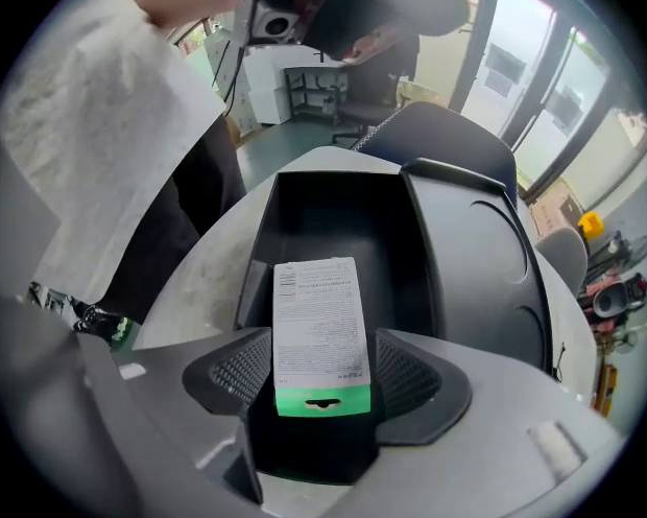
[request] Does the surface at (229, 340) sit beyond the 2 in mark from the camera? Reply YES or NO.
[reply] YES
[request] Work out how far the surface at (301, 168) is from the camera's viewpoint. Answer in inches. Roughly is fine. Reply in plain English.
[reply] The estimated depth of the surface at (301, 168) from the camera is 9 in.
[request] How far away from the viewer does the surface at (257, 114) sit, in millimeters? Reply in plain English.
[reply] In camera coordinates, the surface at (257, 114) has a depth of 1789 mm.
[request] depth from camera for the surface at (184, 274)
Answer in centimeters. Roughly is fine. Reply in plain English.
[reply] Looking through the camera, the surface at (184, 274) is about 16 cm away.
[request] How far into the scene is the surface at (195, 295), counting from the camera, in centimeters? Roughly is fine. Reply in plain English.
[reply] In this image, the depth of the surface at (195, 295) is roughly 15 cm.
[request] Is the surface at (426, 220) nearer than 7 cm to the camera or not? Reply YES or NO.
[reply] NO
